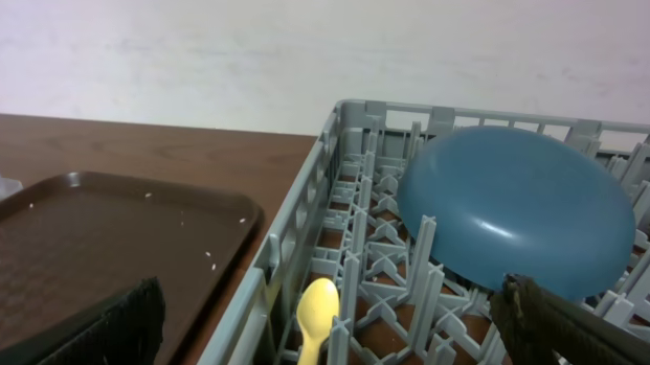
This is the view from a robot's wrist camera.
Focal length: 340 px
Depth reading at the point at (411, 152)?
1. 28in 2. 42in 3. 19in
3
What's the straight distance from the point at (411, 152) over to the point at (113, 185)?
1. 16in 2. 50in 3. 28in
1
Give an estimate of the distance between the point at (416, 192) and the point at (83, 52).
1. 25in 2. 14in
1
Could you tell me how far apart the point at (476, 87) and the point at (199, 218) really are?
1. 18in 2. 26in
1
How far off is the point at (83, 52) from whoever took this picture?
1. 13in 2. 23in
2
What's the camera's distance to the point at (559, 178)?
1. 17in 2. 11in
2
